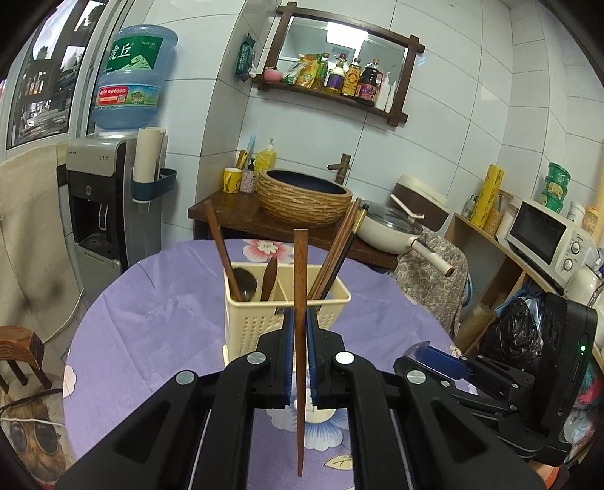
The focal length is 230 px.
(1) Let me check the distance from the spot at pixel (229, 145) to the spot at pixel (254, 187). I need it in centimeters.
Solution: 24.0 centimeters
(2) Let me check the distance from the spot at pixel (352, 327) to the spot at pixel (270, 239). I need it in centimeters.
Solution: 46.2 centimeters
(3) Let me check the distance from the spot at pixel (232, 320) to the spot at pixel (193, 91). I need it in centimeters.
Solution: 81.8 centimeters
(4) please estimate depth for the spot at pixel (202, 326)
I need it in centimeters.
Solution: 34.4 centimeters
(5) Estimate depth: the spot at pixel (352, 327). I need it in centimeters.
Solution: 43.4 centimeters
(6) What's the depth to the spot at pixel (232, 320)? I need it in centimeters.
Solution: 22.5 centimeters
